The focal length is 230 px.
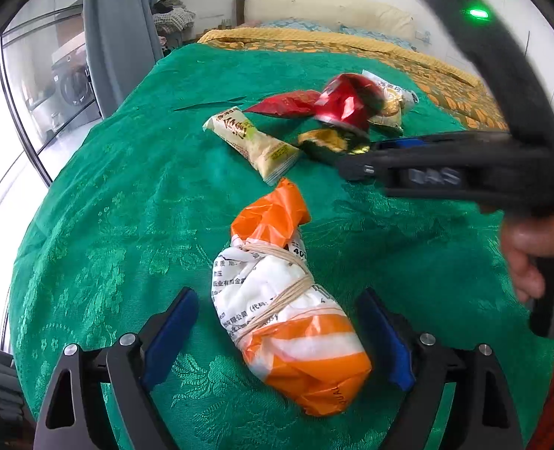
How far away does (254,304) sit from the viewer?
3.18 inches

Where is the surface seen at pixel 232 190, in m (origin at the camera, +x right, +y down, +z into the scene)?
(-0.032, -0.025, 0.163)

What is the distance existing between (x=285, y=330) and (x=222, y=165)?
0.147m

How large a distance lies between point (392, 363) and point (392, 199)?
4.94 inches

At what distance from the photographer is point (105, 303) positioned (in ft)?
0.344

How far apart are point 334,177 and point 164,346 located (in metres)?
0.158

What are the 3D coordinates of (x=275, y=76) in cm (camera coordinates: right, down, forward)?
(-0.3, -27.7, 36.1)

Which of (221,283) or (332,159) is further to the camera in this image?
(332,159)

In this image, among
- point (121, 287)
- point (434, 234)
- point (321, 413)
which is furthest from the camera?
point (434, 234)

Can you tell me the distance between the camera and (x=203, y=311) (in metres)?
0.107

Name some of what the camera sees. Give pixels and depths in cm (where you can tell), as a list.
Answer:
- long cream pillow [336, 11]
- green brocade cover [130, 227]: 14.1 cm
- bed [317, 40]: 77.3 cm
- glass sliding door [30, 108]
- washing machine [72, 83]
- grey curtain [119, 40]

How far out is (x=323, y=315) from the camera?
0.072m

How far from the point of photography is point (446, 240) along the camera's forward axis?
13.5 centimetres

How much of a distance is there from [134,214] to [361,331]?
16.8 cm

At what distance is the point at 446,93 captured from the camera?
448mm

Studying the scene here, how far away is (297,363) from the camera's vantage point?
66 mm

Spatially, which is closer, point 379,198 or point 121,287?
point 121,287

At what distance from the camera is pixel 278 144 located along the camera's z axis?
16.9cm
